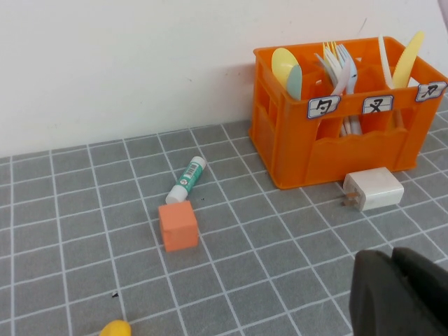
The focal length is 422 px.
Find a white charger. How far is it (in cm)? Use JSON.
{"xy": [372, 190], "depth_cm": 51.2}
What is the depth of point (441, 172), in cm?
58.6
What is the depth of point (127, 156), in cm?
59.4
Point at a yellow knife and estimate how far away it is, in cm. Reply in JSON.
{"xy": [408, 59], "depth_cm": 54.6}
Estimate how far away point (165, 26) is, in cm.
54.9
